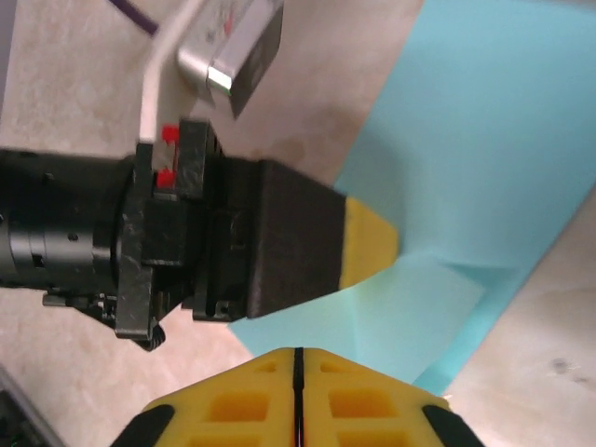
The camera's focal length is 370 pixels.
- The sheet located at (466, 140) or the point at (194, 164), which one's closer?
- The point at (194, 164).
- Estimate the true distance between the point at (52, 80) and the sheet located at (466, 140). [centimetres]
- ~45.6 cm.
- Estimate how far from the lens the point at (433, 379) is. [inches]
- ~6.1 in.
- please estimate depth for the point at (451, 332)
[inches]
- ~5.9 in.
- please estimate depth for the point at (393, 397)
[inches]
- ~2.6 in.
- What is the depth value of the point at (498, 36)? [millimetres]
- ~148 mm.
